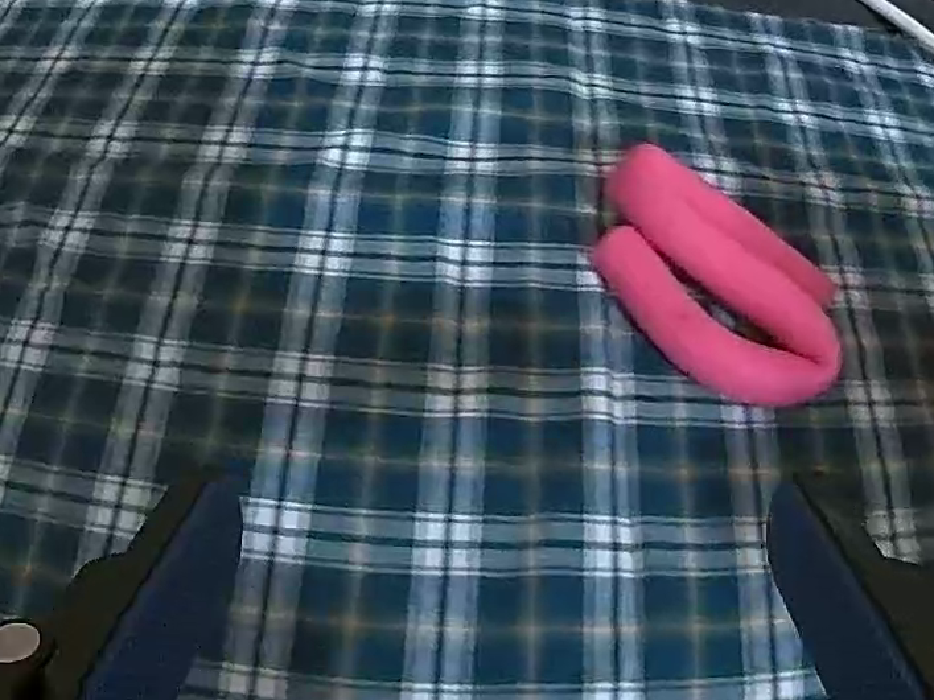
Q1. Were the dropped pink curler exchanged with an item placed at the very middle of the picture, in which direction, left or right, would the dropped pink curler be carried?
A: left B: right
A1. A

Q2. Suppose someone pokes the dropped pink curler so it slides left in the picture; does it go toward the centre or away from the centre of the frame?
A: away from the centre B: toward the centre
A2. B

